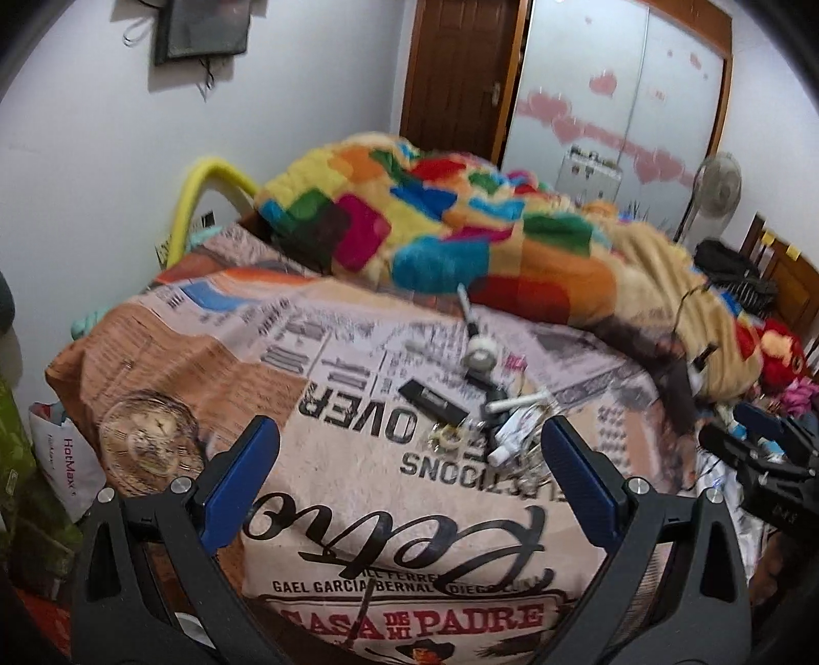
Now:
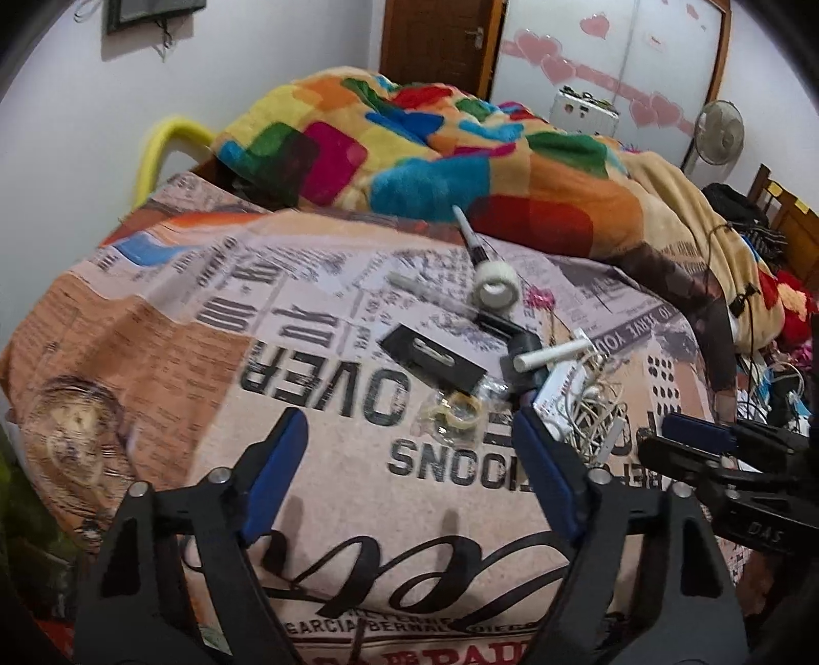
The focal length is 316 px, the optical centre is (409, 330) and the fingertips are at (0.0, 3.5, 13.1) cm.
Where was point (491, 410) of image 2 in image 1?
[470, 438]
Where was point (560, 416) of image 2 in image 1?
[513, 445]
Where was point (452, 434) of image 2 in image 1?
[442, 451]
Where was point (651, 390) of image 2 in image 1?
[598, 433]
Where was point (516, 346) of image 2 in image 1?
[491, 396]
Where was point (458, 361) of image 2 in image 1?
[449, 406]
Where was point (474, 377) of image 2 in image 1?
[460, 416]
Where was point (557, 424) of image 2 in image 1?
[509, 450]
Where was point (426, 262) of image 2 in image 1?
[433, 333]
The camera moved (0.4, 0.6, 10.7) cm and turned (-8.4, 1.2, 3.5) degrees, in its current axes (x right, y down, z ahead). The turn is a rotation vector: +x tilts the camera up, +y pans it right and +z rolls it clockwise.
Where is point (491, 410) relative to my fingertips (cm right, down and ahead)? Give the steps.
Match in image 1: (470, 438)
Lens distortion: small
With the camera's turn undone = (470, 438) rotated by (8.4, -1.2, -3.5) degrees = (466, 385)
Disparity in x = 466 - 491 = -25 px
Pixels from centre = 466 - 409 = 57 px
Depth = (focal length × move right - pixels from centre × move ahead) / disparity = (316 × 0.4 - 57 × 10.7) / (-25) = (126.4 - 609.9) / (-25) = -483.5 / (-25) = 19.3 cm
Right of the camera ≈ 5.2 cm
Down from the camera ≈ 5.2 cm
From the fingertips = (right, down, depth) - fingertips = (5.2, 5.2, 19.3) - (0.0, 3.5, 13.1) = (5.2, 1.7, 6.2) cm
Between the fingers? no
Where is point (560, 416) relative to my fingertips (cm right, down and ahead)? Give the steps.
Match in image 1: (513, 445)
Lens distortion: too large to triangulate
Estimated depth ≈ 16.9 cm
Right of the camera ≈ 9.0 cm
Down from the camera ≈ 5.2 cm
From the fingertips = (right, down, depth) - fingertips = (9.0, 5.2, 16.9) - (0.0, 3.5, 13.1) = (9.0, 1.7, 3.8) cm
Between the fingers? no
